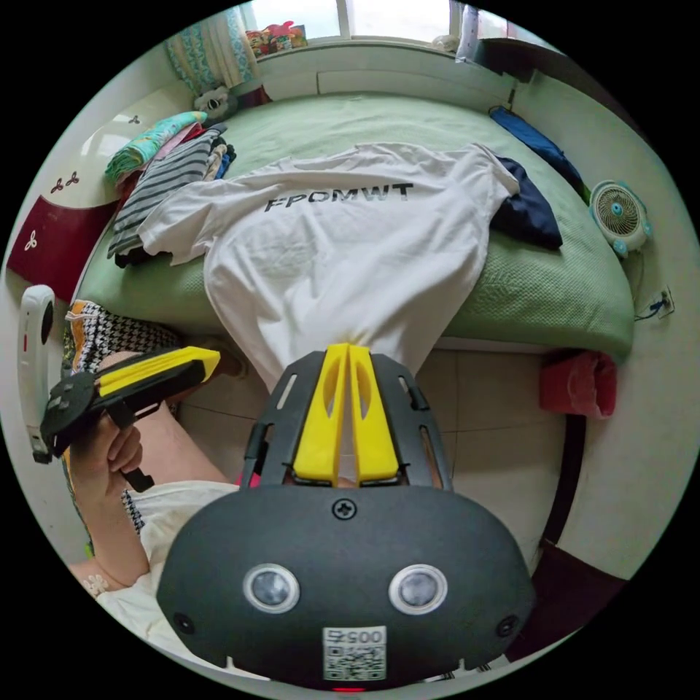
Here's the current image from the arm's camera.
less depth (the point at (x=424, y=256) vs the point at (x=255, y=329))	The point at (x=424, y=256)
less depth (the point at (x=372, y=186) vs the point at (x=462, y=283))	The point at (x=462, y=283)
real distance the point at (x=255, y=329) to the point at (x=424, y=256)	0.287 meters
estimated depth of the point at (x=478, y=308)	0.287 meters
depth to the point at (x=480, y=285)	0.270 meters
depth to the point at (x=439, y=313)	0.269 meters
distance the point at (x=478, y=308) to the point at (x=439, y=313)	0.083 meters
